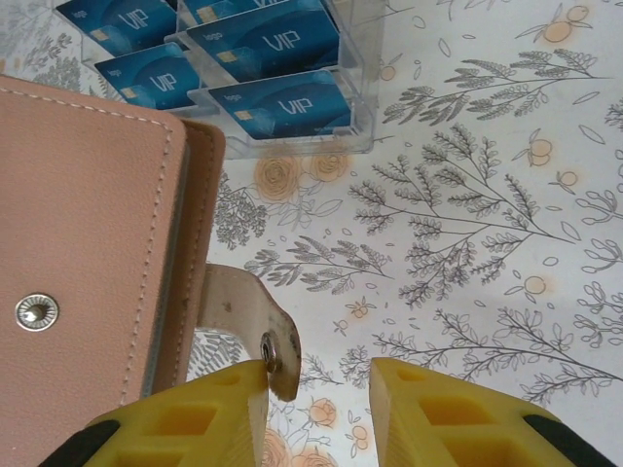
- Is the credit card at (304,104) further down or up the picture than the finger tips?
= up
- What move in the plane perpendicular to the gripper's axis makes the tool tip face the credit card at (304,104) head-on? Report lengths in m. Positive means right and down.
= (-0.006, -0.046)
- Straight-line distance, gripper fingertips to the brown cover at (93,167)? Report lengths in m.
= 0.071
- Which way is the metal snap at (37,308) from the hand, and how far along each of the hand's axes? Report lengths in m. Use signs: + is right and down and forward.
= (-0.060, -0.023, -0.003)
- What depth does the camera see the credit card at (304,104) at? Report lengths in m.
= 0.225
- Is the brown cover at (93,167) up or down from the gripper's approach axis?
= up
